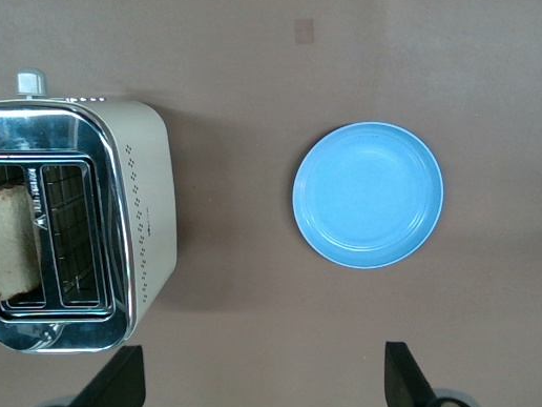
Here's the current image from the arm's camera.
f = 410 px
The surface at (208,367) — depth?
62.9 cm
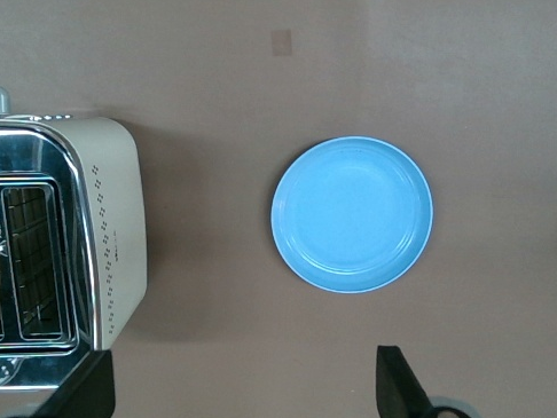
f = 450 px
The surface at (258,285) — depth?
58.8 cm
